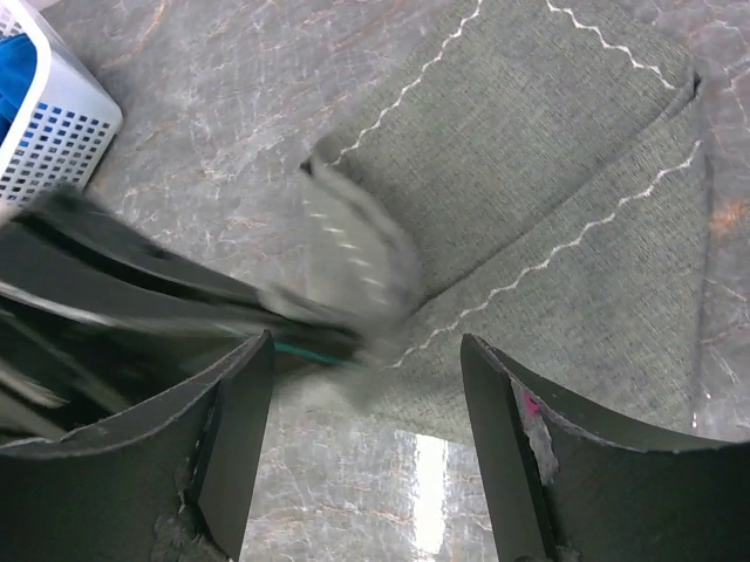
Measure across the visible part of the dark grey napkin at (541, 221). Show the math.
Real size ≈ 19.7 cm
Opposite edges: (385, 209), (706, 234)
Size in the image = √((706 - 385)² + (234 - 209)²) = 322 px
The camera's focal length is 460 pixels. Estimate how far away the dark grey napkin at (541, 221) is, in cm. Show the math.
Distance from the camera = focal length × real size / size in the image = 460 × 19.7 / 322 = 28.1 cm
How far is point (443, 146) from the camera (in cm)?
32.3
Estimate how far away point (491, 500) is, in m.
0.12
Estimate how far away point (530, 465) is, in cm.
8.7
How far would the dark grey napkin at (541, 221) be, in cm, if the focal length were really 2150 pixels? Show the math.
Distance from the camera = focal length × real size / size in the image = 2150 × 19.7 / 322 = 131.5 cm
